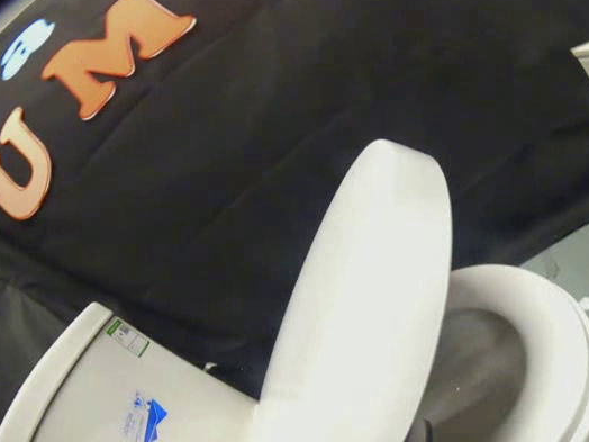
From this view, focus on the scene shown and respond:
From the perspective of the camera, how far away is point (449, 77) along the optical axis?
2.551ft

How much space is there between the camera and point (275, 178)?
0.901 meters

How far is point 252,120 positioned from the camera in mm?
854

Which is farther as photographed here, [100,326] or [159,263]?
[159,263]

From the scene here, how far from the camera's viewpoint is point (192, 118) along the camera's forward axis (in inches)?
33.76

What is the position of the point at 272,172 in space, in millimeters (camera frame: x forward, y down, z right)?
(898, -136, -57)

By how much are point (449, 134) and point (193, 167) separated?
623mm

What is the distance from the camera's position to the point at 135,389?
0.416 metres

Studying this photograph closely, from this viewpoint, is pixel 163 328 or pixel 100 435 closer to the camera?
pixel 100 435

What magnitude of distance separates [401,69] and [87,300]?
3.864ft

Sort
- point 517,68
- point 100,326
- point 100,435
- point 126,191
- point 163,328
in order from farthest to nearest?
point 163,328 → point 126,191 → point 517,68 → point 100,326 → point 100,435

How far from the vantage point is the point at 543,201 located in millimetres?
851

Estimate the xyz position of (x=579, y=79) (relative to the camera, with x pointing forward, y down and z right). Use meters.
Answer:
(0.711, -0.509, 0.694)

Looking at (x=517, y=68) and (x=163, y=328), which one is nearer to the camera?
(x=517, y=68)

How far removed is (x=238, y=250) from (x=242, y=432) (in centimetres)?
58.6

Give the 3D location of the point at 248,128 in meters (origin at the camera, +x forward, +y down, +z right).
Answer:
(0.861, -0.255, -0.118)

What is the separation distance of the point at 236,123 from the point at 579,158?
90.6 cm

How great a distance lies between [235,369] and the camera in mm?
1193

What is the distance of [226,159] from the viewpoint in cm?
89.1

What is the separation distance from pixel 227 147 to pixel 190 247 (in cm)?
31.8

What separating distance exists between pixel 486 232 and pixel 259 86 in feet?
2.389

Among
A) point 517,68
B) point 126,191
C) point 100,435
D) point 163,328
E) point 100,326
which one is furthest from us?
point 163,328

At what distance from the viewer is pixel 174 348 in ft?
3.837
